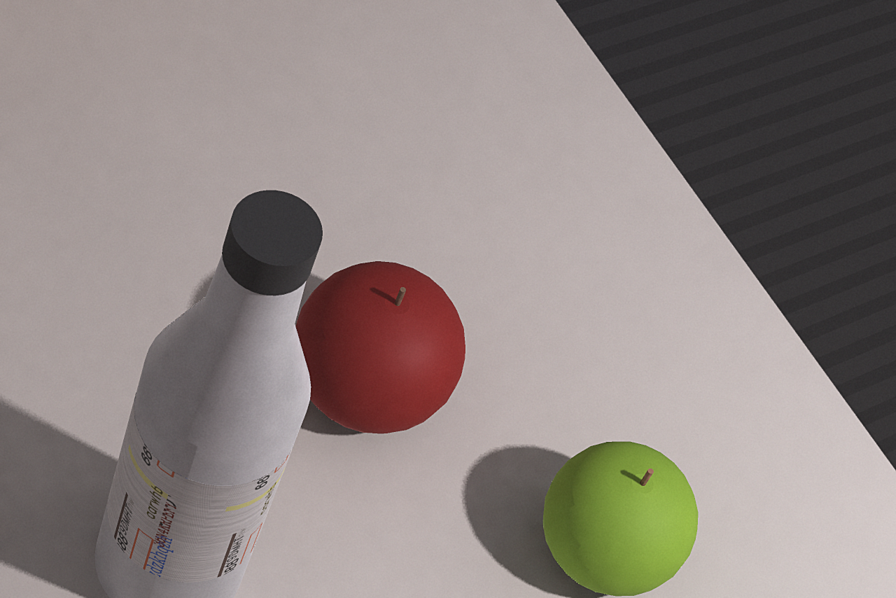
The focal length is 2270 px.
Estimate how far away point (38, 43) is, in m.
1.045
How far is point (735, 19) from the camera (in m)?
2.328
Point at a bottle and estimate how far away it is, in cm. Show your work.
Position in the image: (214, 416)
Opposite edges: (140, 379), (301, 423)
Apparent span = sqrt((301 - 140)**2 + (423 - 379)**2) = 167 px
Actual span ~ 5.8 cm
Depth = focal length * actual span / apparent span = 2270 * 5.8 / 167 = 78.8 cm
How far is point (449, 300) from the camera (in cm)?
95.1
